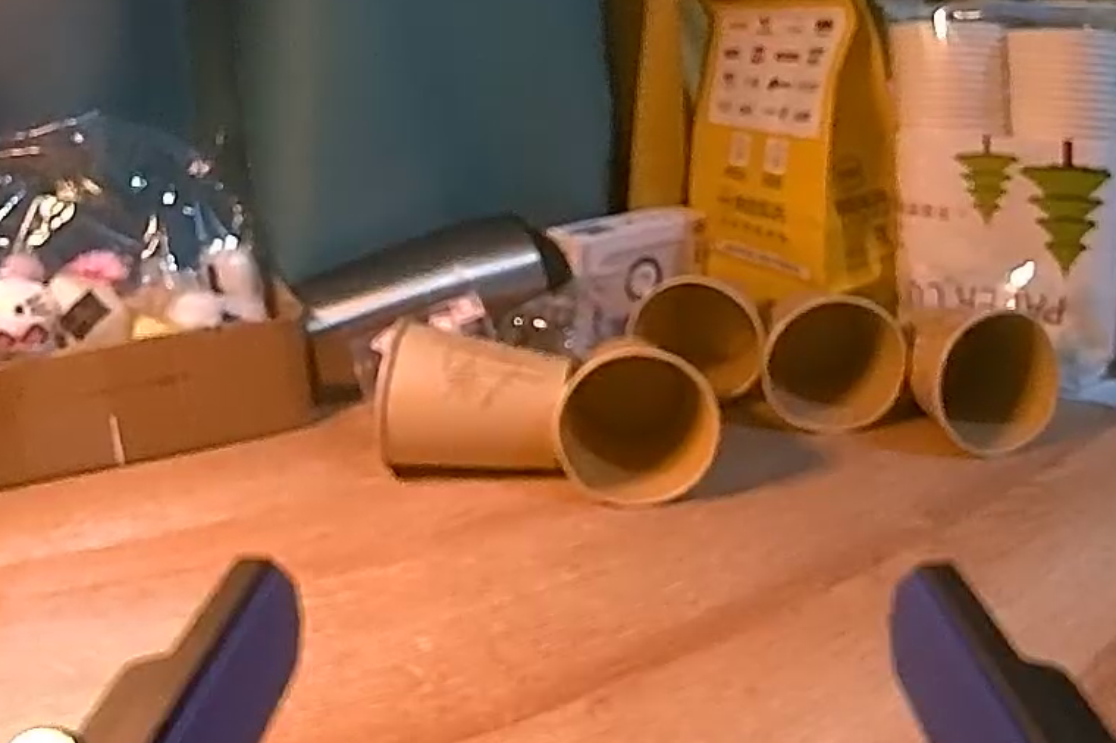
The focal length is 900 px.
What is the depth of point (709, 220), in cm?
62.2
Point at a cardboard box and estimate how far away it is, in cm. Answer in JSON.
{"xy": [52, 416], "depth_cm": 39.3}
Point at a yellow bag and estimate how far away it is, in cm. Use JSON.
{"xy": [795, 184], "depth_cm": 53.5}
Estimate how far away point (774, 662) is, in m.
0.28
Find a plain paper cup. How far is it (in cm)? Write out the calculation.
Position in the image: (639, 422)
Edge pixels: (564, 390), (711, 464)
Size in pixels = √((711 - 564)² + (464 - 390)²) = 165 px
True size ≈ 7.2 cm
Depth = focal length · true size / size in pixels = 900 · 7.2 / 165 = 39.3 cm
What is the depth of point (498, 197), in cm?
58.7
